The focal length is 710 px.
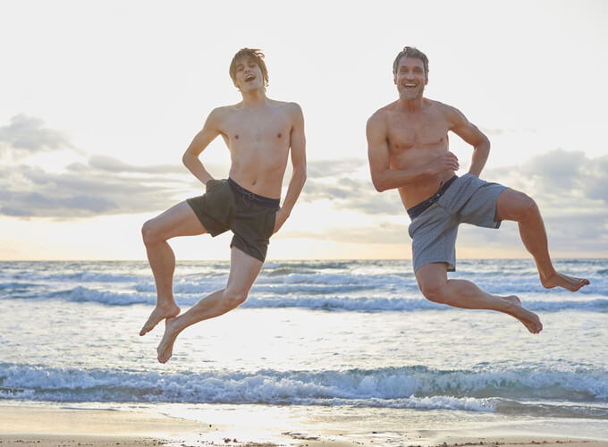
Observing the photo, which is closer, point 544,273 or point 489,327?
point 544,273

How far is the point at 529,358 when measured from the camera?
42.9ft

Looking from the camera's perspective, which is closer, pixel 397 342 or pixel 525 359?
pixel 525 359

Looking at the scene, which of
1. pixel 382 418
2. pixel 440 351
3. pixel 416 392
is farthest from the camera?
pixel 440 351

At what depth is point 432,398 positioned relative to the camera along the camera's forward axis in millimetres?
10844

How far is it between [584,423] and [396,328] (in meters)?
8.47

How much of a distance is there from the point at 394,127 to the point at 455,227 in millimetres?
1023

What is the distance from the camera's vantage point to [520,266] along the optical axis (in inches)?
1758

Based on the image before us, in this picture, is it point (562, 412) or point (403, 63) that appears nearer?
point (403, 63)

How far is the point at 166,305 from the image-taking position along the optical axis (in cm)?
607

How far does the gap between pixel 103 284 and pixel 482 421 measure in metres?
28.4

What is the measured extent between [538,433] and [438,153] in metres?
4.45

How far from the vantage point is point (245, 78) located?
6.01 metres

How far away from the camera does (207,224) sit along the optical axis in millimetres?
5918

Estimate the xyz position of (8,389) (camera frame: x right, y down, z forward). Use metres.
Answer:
(-4.79, 2.69, 11.56)

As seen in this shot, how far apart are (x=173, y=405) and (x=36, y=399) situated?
2256 mm

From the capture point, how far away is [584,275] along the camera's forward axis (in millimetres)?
37500

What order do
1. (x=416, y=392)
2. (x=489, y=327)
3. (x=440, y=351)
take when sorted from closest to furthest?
(x=416, y=392) < (x=440, y=351) < (x=489, y=327)

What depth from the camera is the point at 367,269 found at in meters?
45.4

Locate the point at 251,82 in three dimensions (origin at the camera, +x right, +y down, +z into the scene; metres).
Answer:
(-0.44, -1.19, 6.04)

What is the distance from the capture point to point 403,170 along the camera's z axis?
19.5ft

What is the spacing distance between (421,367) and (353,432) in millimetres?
3755

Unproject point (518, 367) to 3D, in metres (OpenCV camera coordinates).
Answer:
(3.68, 2.48, 12.27)
